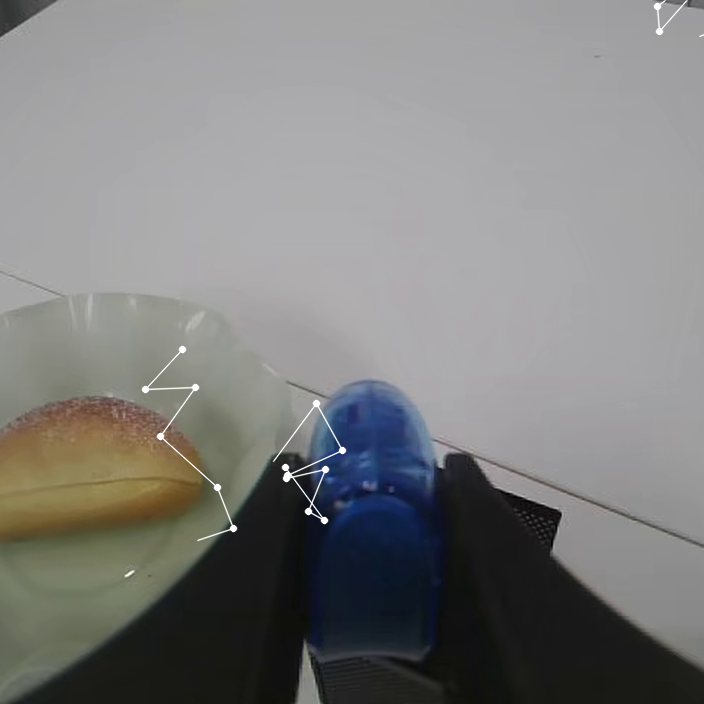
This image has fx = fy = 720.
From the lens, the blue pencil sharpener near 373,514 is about 9.4 centimetres away.
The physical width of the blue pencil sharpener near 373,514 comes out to 1.7 centimetres.
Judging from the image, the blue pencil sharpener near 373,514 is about 4.1 centimetres long.
